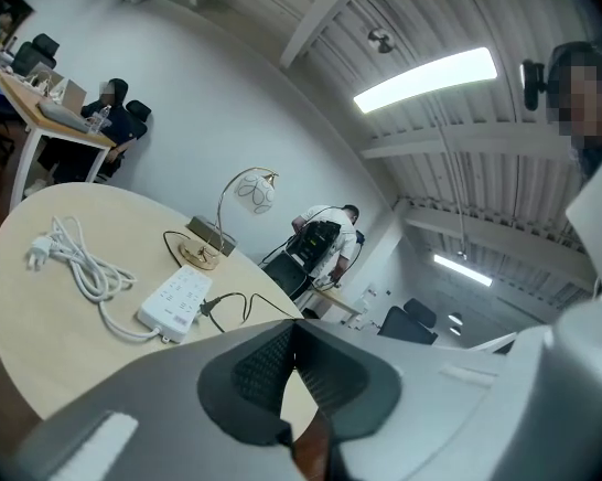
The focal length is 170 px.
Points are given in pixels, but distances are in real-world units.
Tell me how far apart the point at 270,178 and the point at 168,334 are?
45.6 centimetres

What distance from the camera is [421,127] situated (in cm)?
136.4

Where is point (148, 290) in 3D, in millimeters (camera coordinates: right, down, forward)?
(-298, 99, 249)

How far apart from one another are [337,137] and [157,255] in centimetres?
230.7

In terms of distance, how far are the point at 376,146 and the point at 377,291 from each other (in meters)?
2.790

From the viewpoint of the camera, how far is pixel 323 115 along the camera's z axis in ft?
5.855

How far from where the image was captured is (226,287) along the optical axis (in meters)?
0.496

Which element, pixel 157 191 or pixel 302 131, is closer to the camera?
pixel 157 191

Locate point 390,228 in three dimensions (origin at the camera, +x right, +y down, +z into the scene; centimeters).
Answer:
(151.5, -19.5, 262.1)

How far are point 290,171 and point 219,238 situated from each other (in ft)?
4.821

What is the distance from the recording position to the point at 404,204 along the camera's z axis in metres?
2.629

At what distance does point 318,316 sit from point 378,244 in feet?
5.126

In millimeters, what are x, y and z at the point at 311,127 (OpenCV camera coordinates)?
(133, -1384, 1810)

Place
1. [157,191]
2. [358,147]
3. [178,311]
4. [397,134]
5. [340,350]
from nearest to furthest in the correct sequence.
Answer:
[340,350] < [178,311] < [157,191] < [397,134] < [358,147]

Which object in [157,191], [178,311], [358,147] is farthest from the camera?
[358,147]

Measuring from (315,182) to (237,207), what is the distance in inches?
40.03

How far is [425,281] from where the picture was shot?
3.719 meters

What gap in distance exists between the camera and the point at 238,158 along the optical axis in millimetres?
1623

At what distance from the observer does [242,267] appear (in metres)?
0.744

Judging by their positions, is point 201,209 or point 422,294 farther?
point 422,294

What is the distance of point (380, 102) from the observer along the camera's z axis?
0.994 metres

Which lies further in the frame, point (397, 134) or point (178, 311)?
point (397, 134)

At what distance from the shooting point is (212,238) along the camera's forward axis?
679 millimetres
